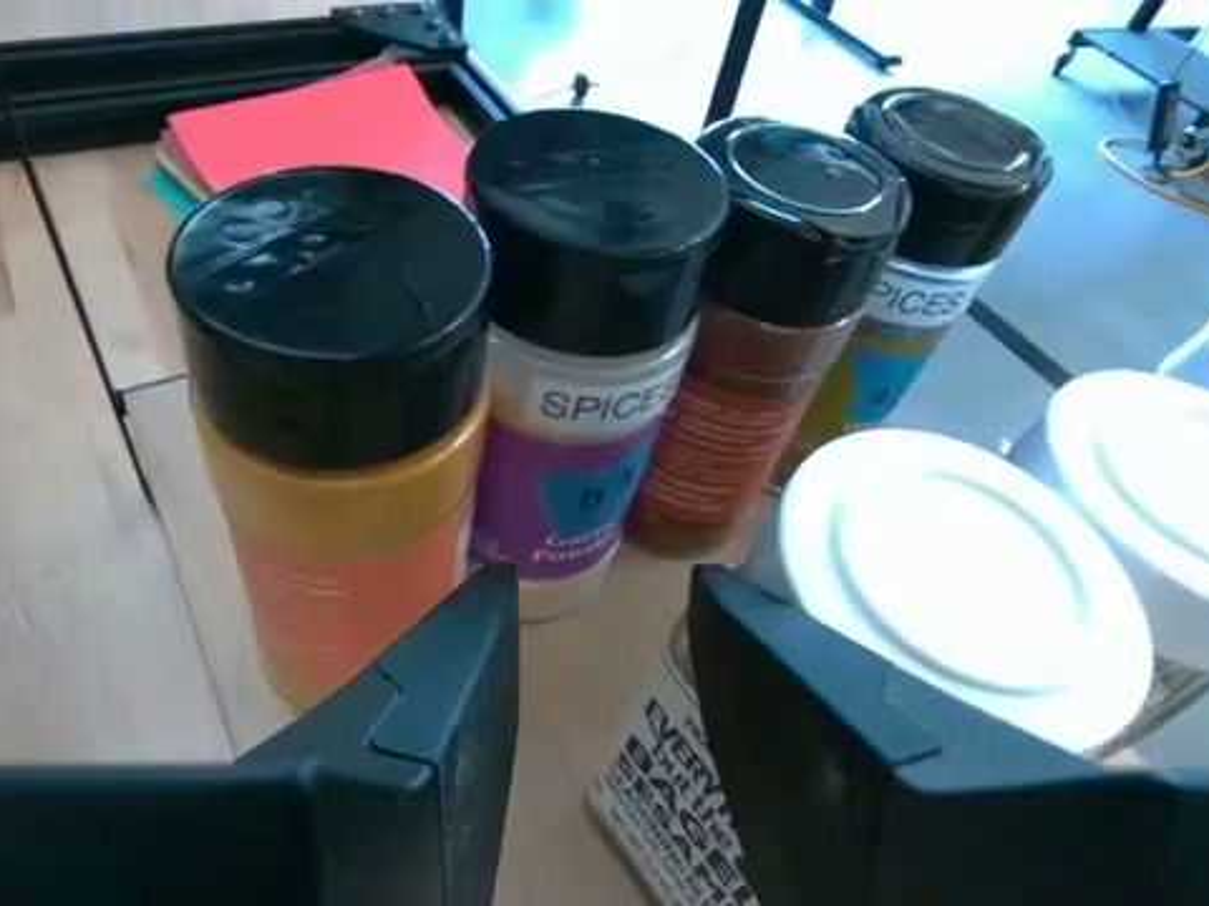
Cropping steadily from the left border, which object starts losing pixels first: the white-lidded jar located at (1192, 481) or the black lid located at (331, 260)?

The black lid.

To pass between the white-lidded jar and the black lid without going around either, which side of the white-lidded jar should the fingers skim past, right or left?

Left.

